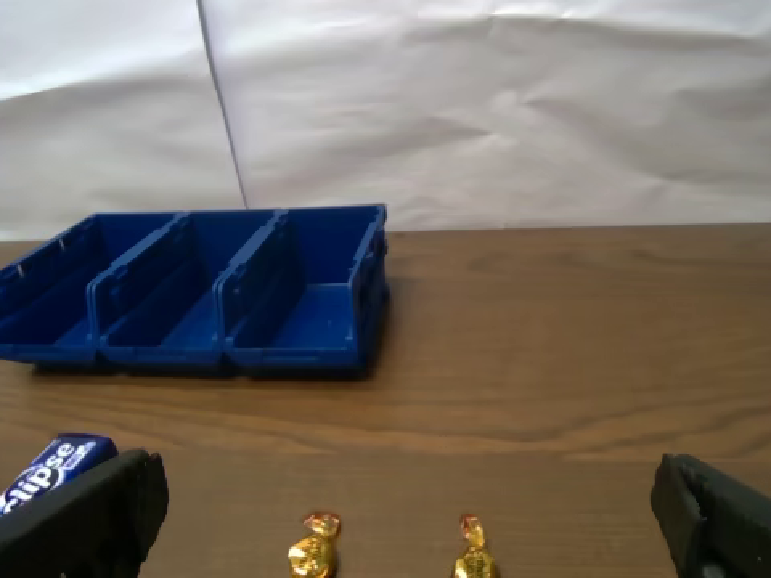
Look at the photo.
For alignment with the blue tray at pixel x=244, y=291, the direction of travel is left.
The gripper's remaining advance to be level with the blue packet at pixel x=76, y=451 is 15.6 cm.
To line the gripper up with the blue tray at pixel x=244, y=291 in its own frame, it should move 13.4 cm left and 11.3 cm down.
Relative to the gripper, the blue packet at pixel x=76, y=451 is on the left.
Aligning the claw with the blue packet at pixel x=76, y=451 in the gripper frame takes 20.8 cm left and 16.0 cm down.
